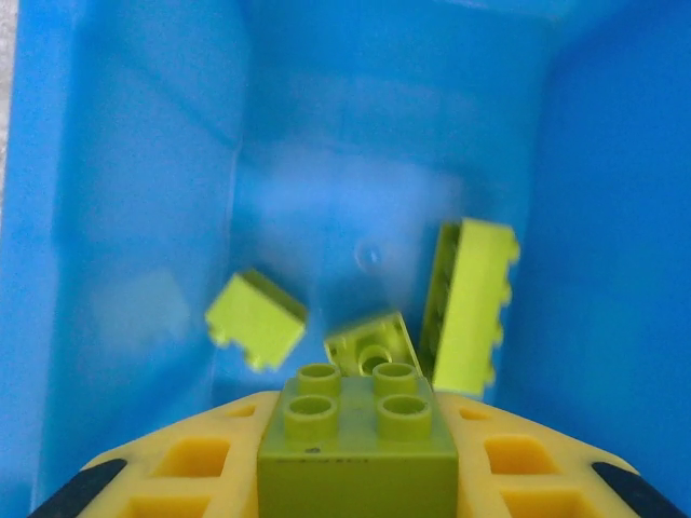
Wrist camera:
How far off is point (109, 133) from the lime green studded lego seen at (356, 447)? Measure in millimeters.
74 mm.
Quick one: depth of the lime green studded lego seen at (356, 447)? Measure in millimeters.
65 mm.
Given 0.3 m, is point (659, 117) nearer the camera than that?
Yes.
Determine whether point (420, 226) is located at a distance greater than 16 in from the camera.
No.
